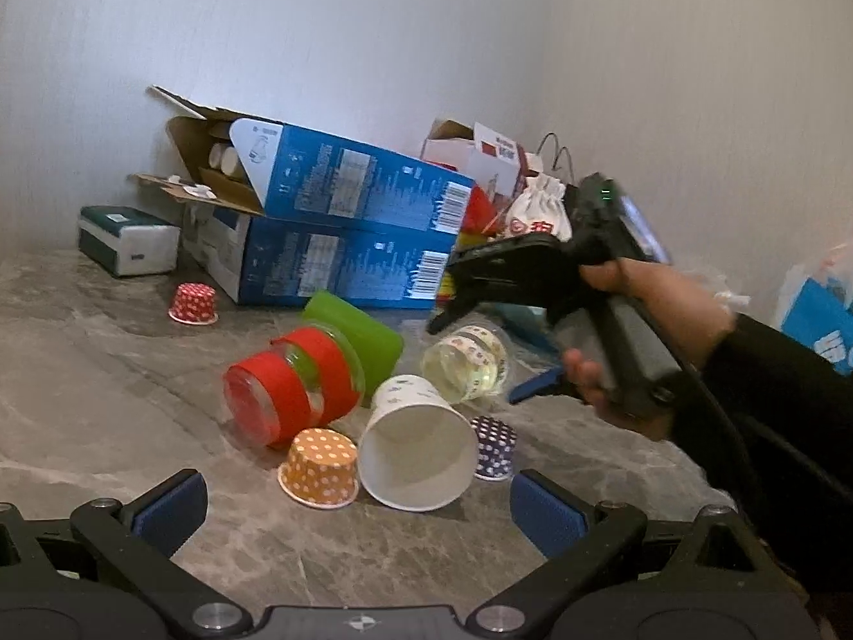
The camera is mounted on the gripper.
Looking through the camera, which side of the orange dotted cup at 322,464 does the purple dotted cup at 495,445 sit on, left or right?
right
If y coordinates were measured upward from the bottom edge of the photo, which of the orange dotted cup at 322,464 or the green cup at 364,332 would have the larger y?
the green cup
